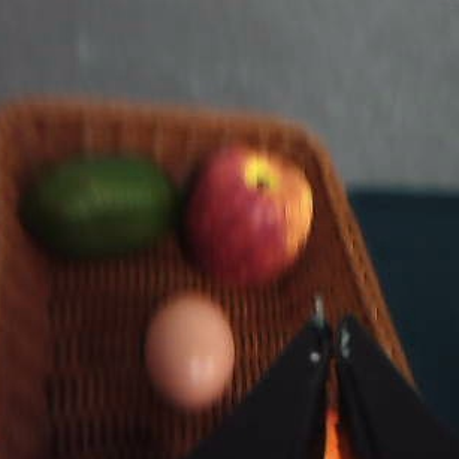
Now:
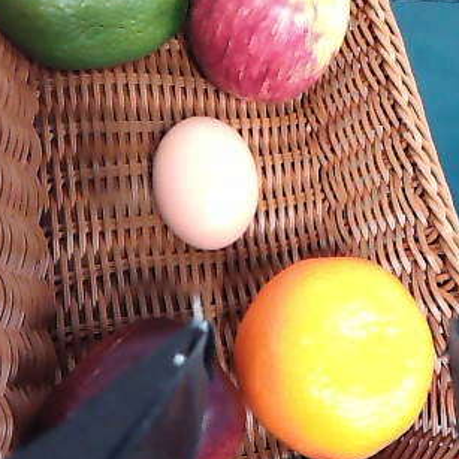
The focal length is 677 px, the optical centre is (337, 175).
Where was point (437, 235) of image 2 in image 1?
hidden
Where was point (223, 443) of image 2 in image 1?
out of view
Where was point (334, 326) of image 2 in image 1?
out of view
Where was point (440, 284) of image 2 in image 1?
hidden
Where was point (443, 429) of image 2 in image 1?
out of view
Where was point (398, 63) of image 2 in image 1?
[353, 248]
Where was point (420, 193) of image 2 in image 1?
hidden
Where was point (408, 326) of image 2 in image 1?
out of view
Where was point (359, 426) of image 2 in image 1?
out of view
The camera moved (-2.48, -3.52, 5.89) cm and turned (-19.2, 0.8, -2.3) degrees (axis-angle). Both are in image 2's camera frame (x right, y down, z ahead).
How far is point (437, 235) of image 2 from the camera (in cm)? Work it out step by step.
In image 1: hidden, so can't triangulate
Depth ≈ 29.7 cm
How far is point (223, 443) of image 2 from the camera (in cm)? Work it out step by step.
In image 1: out of view, so can't triangulate
Depth ≈ 22.7 cm
